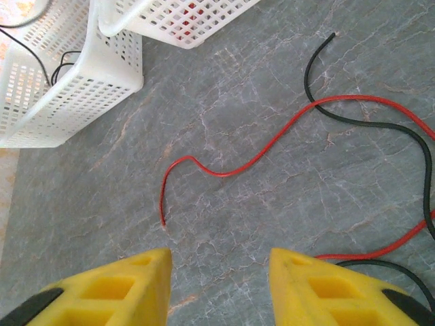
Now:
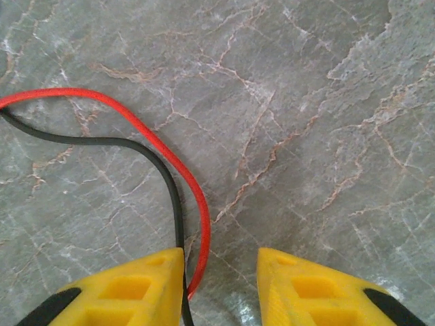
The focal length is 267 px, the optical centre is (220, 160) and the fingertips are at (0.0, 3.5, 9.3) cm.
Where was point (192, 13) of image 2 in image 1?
out of view
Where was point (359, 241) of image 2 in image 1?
out of view
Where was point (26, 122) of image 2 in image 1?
[329, 112]
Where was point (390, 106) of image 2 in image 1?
out of view
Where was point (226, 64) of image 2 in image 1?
out of view
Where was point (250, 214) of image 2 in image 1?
out of view
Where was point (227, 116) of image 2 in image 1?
out of view
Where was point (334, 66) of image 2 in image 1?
out of view
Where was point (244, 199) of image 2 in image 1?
out of view
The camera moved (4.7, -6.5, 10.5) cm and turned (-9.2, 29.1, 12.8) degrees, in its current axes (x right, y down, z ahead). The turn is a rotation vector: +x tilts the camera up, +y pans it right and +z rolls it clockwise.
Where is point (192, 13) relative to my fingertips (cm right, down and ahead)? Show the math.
Same point in image 1: out of view, so can't triangulate
Depth: about 10.5 cm
Right of the camera = (x - centre x) * depth / focal length = (192 - 220) * 10.5 / 267 = -1.1 cm
Down from the camera = (y - centre y) * depth / focal length = (13 - 160) * 10.5 / 267 = -5.8 cm
From the fingertips = (right, down, depth) - fingertips = (-1.1, -5.8, 10.5) - (0.0, 3.5, 9.3) = (-1.1, -9.3, 1.2) cm
Between the fingers? no
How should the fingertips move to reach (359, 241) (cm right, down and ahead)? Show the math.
Same point in image 1: out of view, so can't triangulate
Depth: about 9.6 cm
Right of the camera = (x - centre x) * depth / focal length = (359 - 220) * 9.6 / 267 = 5.0 cm
Down from the camera = (y - centre y) * depth / focal length = (241 - 160) * 9.6 / 267 = 2.9 cm
From the fingertips = (right, down, depth) - fingertips = (5.0, 2.9, 9.6) - (0.0, 3.5, 9.3) = (5.0, -0.6, 0.3) cm
Between the fingers? no
